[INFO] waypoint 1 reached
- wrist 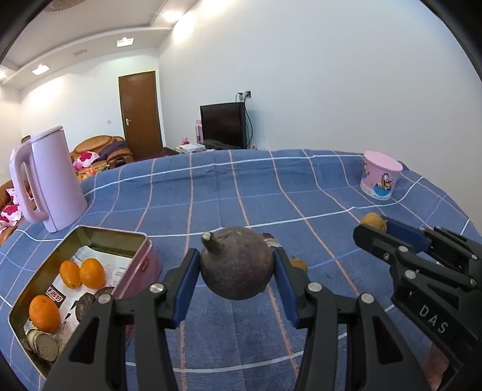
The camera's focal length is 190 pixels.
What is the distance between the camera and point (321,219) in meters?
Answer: 0.270 m.
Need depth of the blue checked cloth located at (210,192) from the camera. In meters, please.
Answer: 0.355 m.
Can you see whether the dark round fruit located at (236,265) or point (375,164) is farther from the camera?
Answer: Point (375,164).
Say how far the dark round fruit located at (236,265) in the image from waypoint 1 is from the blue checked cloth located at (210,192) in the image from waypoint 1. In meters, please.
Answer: 0.270 m.
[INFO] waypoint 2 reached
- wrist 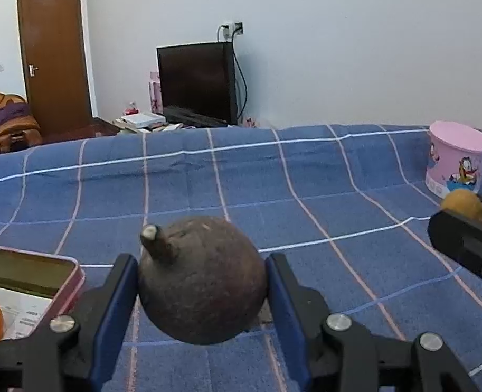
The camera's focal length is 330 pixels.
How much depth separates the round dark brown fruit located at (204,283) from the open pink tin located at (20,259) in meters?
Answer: 0.109 m.
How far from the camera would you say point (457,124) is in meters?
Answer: 0.394 m.
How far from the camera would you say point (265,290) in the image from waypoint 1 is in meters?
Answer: 0.172 m.
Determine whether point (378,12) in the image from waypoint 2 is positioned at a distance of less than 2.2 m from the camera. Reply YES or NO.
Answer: YES.
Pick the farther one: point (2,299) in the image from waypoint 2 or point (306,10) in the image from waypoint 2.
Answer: Point (306,10) in the image from waypoint 2.
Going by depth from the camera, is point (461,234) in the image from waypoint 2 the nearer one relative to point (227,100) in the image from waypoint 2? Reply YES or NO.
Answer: YES.
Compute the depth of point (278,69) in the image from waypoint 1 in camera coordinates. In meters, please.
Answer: 1.115 m.
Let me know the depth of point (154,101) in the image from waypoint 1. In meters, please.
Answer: 3.437 m.
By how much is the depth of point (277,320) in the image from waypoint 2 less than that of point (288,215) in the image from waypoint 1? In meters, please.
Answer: 0.185 m.
